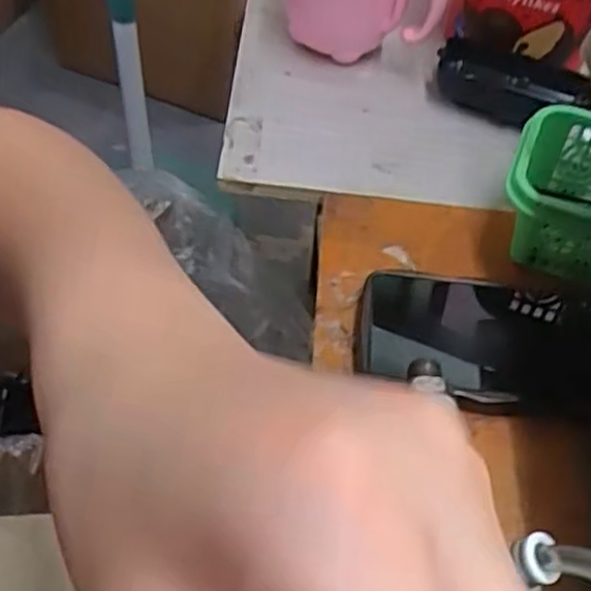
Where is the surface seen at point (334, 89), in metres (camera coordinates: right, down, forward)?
(0.028, -0.139, 0.529)

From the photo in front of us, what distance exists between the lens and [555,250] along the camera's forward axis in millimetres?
402

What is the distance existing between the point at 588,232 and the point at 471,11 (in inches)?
8.27

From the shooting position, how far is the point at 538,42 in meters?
0.516

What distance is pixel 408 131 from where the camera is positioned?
1.679 feet

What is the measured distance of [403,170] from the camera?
486mm

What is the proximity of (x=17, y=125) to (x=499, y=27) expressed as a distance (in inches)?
13.83

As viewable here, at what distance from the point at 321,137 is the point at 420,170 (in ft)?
0.224

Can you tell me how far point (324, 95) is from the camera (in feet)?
1.717

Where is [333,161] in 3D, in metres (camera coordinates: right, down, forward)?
(0.025, -0.082, 0.481)

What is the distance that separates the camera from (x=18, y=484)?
612 mm

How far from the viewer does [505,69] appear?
531 millimetres

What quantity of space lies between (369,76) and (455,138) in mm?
80

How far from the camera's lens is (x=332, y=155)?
48.8 cm

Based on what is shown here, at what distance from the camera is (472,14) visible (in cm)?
52.1

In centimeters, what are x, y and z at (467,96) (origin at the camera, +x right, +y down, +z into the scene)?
(12.1, -13.6, 52.7)

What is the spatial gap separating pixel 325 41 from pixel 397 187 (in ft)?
0.431
